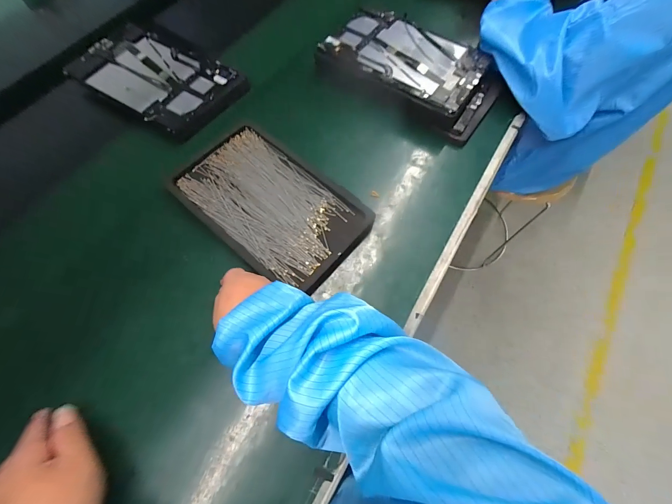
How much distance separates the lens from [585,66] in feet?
1.405

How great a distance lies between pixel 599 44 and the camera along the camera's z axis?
1.344 ft

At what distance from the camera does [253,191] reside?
40.5 cm

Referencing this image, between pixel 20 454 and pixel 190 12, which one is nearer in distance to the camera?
pixel 20 454

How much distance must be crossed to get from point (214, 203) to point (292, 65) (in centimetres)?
35.7

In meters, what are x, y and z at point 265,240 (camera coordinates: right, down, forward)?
(-0.087, -0.014, 0.380)

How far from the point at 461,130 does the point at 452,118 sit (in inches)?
0.92

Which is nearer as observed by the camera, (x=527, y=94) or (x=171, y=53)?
(x=527, y=94)

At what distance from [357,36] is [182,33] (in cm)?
30.7

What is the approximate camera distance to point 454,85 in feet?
1.487

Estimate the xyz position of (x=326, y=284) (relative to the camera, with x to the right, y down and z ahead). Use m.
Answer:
(-0.020, 0.066, 0.611)

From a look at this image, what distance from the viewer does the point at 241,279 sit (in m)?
0.333

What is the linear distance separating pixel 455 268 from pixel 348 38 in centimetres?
85.9

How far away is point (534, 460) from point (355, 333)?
0.377 ft

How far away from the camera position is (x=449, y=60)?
474mm

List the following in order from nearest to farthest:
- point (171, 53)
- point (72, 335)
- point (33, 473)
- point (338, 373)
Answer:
point (338, 373)
point (33, 473)
point (72, 335)
point (171, 53)

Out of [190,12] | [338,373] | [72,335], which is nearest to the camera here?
[338,373]

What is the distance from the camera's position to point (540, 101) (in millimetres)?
457

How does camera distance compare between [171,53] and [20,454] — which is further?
[171,53]

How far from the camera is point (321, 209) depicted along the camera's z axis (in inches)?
15.85

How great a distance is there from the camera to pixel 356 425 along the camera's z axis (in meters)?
0.197

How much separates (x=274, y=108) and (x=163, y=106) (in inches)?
7.81

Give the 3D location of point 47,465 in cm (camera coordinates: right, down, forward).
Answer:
(-24.2, 18.0, 25.9)
